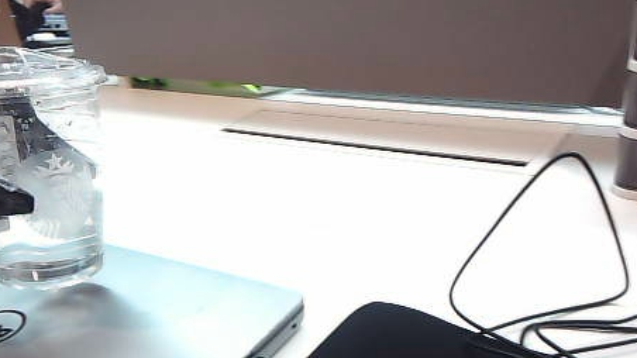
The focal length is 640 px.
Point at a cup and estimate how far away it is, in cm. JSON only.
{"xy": [19, 107], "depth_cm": 33.5}
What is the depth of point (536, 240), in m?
0.47
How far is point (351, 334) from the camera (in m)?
0.38
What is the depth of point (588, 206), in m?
0.51
